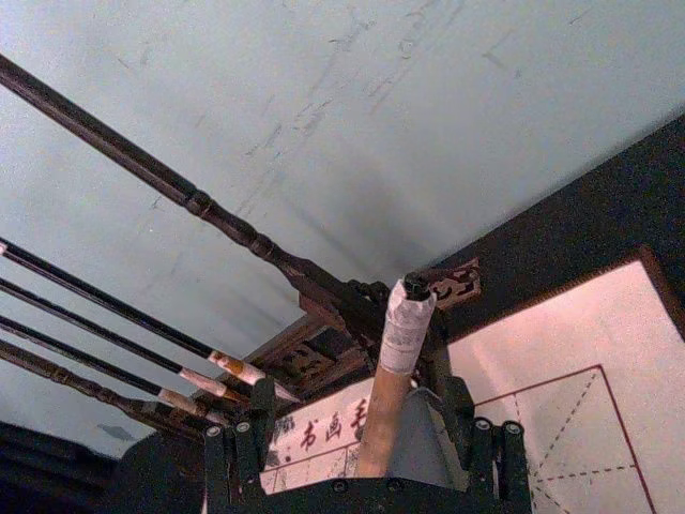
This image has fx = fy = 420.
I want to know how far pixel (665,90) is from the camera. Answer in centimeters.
Roughly 26.2 centimeters from the viewpoint.

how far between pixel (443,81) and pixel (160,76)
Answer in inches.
My estimate is 7.6 inches.

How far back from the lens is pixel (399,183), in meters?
Somewhere near 0.332 meters.

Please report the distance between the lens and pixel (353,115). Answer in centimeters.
It's about 29.5 centimeters away.

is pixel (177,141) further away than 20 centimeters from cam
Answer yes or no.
Yes.

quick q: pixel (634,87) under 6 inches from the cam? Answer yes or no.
No.

